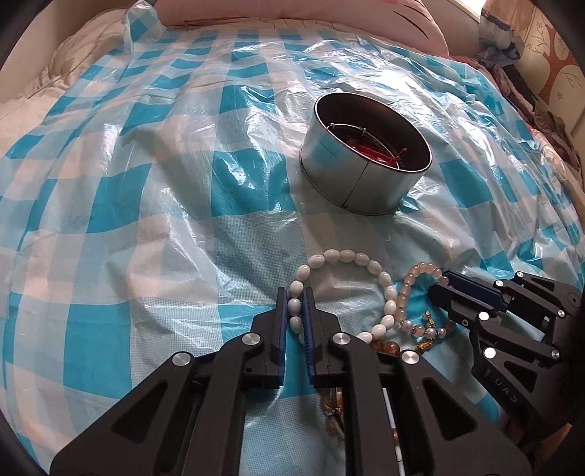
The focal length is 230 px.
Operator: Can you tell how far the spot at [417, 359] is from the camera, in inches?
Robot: 2.4 in
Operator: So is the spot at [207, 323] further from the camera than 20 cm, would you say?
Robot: no
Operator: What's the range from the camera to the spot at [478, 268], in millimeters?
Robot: 148 mm
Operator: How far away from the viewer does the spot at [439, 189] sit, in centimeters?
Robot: 18.3 cm
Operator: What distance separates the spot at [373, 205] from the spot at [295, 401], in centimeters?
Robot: 13.2 cm
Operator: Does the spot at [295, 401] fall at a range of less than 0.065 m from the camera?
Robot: no
